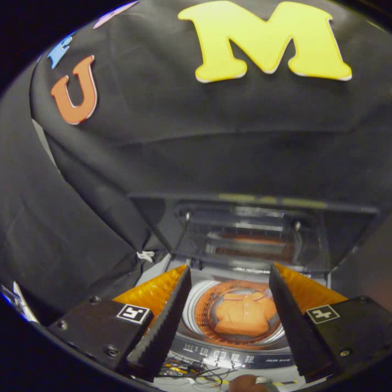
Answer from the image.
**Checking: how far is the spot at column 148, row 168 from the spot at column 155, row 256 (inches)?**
roughly 32.9 in

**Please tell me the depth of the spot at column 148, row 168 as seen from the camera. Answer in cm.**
I'd estimate 65.7 cm.

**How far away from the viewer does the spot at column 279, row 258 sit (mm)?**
The camera is 255 mm from the spot at column 279, row 258.

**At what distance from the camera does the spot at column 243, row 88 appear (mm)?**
Around 334 mm.

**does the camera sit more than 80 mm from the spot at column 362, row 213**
Yes.

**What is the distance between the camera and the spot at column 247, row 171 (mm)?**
That's 524 mm.

